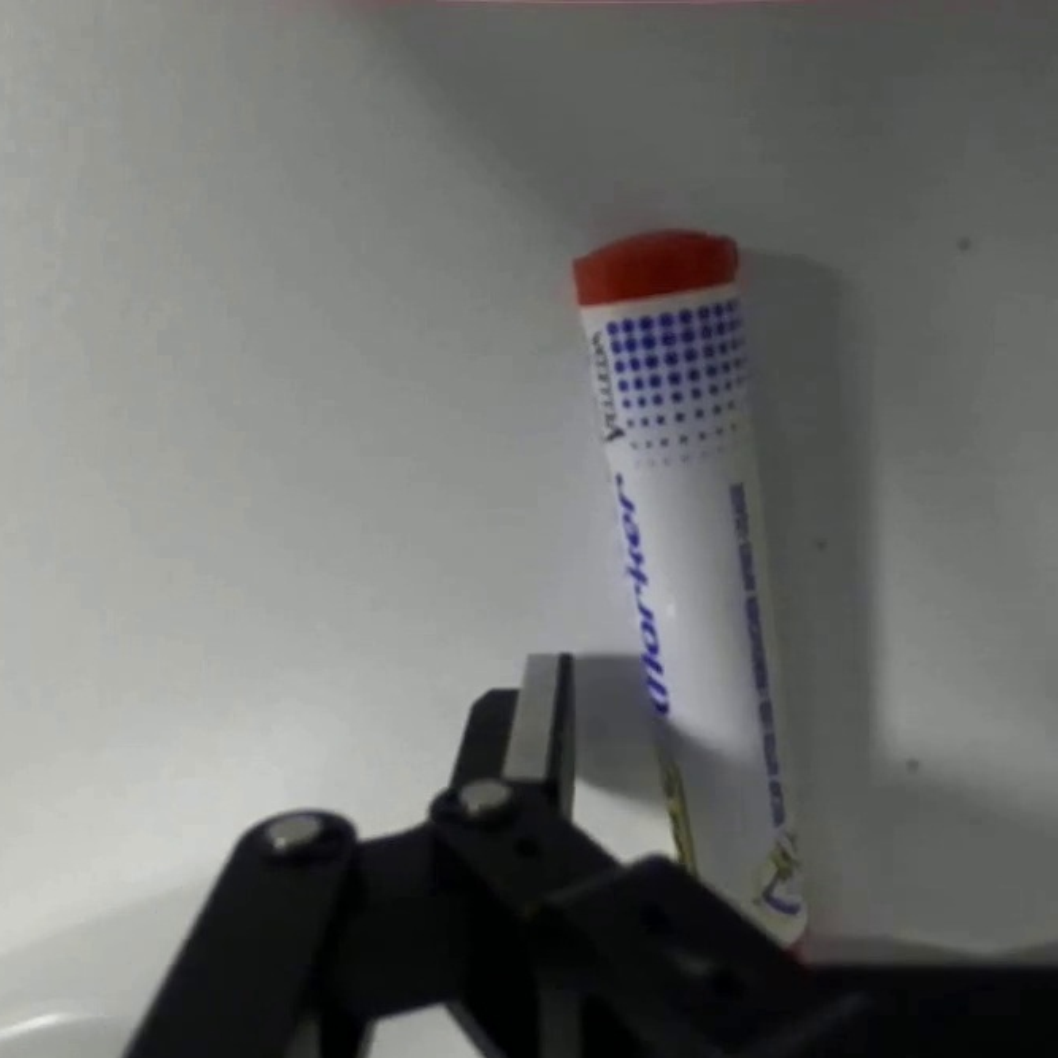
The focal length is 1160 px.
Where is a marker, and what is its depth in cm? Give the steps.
Location: (657, 283)
Edge pixels: (631, 599), (770, 584)
Apparent size = sqrt((770 - 631)**2 + (599 - 584)**2) = 140 px
Real size ~ 1.9 cm
Depth = focal length * real size / apparent size = 1160 * 1.9 / 140 = 15.7 cm
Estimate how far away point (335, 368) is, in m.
0.16
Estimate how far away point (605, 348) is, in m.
0.15
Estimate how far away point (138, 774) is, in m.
0.18
